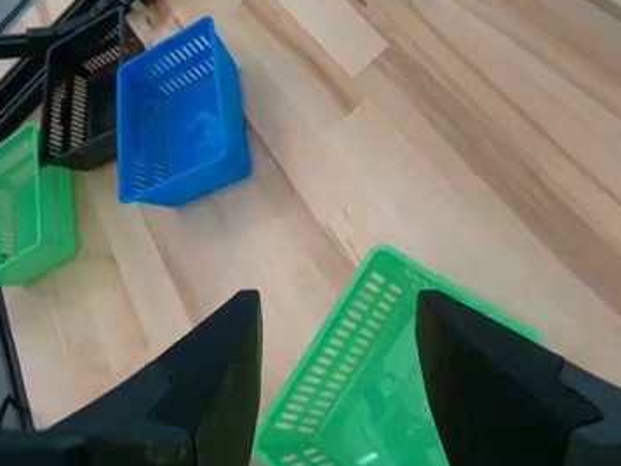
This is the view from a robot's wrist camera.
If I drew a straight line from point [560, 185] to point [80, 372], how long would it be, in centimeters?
43.2 cm
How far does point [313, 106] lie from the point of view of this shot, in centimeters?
48.4 cm
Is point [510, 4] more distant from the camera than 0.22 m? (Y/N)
Y
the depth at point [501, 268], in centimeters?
37.2 cm
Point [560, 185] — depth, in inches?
14.6 in
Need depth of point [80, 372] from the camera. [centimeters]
51.7 cm
